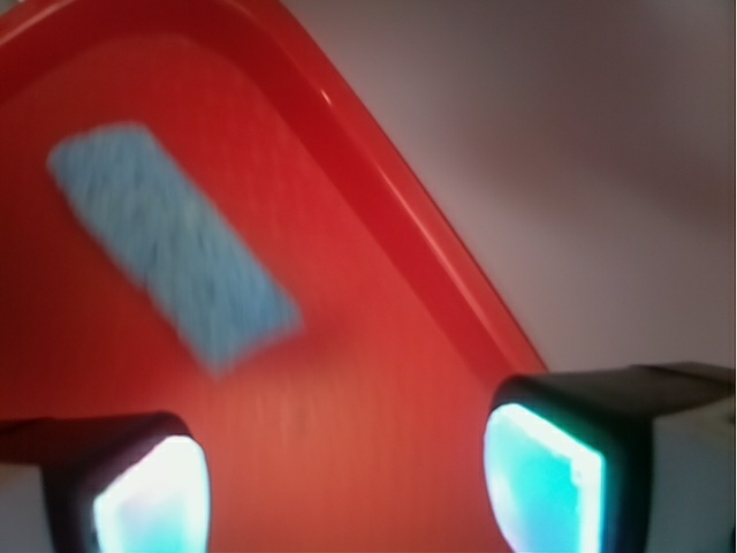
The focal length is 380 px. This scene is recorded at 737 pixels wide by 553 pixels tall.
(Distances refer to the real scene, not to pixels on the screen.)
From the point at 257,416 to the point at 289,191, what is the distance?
76 mm

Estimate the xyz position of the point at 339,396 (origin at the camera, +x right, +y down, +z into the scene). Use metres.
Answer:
(-0.004, 0.041, 0.135)

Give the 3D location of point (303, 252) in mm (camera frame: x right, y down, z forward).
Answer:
(-16, -10, 132)

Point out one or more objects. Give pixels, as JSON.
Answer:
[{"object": "sponge", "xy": [173, 245]}]

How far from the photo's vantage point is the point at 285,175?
0.13 meters

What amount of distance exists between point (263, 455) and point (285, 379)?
2.6cm

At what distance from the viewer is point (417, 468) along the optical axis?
0.15 meters

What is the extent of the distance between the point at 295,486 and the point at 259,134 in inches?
4.76

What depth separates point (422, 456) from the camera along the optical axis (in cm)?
14.7

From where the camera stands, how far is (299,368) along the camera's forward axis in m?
0.13

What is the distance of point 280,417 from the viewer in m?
0.13

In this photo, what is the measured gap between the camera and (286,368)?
0.421 feet

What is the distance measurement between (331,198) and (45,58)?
0.324ft

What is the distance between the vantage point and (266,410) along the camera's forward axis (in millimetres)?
126

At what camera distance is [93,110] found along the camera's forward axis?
0.358 feet
